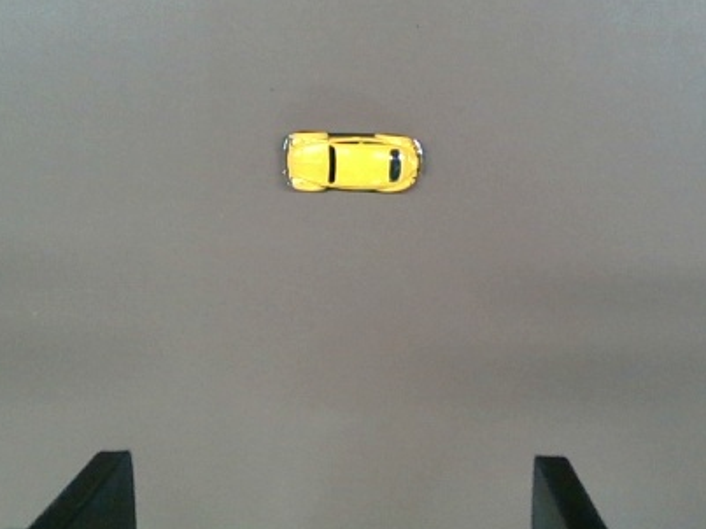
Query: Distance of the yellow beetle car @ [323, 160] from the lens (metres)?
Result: 0.543 m, roughly.
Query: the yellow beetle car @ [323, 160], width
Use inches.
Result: It measures about 1.8 in.
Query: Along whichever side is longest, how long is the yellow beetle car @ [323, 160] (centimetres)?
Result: Probably 11.0 cm.
